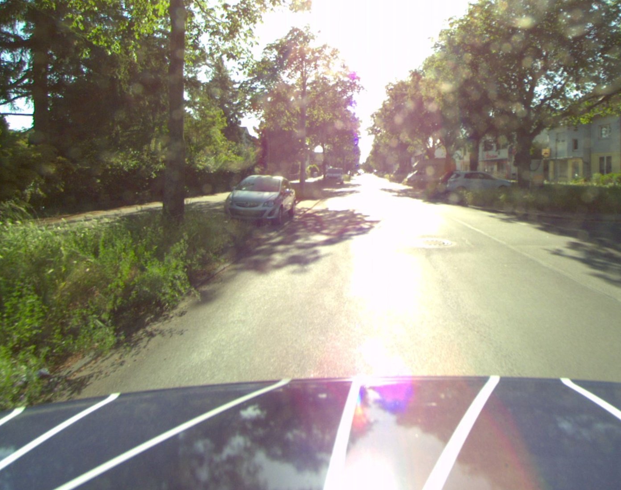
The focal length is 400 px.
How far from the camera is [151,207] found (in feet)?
56.5

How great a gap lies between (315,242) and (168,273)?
494 cm

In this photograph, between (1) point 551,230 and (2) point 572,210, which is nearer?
(1) point 551,230

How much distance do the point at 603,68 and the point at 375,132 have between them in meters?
30.2

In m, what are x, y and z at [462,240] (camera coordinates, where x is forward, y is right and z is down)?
(9.37, 3.66, -0.11)

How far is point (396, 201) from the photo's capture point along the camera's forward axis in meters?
21.0

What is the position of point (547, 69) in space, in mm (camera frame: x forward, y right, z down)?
(16008, 10665, -7724)

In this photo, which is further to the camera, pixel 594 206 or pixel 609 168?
pixel 609 168

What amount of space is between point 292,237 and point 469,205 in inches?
399

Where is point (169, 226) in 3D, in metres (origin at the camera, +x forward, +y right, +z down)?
(8.22, -2.63, -0.41)

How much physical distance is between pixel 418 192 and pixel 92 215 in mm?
21701

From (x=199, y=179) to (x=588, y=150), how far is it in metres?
34.8

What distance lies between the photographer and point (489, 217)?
44.9 ft

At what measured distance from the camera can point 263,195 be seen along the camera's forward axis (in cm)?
1256

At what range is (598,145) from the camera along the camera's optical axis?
110 ft

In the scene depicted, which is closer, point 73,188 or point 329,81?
point 73,188

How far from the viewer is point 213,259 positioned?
6.67 m

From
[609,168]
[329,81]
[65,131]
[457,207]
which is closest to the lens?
[457,207]

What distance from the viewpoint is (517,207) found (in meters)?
15.5

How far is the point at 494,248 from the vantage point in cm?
819

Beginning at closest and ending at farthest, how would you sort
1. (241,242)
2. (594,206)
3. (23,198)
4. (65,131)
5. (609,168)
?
(241,242)
(23,198)
(594,206)
(65,131)
(609,168)

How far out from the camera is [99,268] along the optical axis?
463 centimetres

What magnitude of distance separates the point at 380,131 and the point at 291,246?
1391 inches
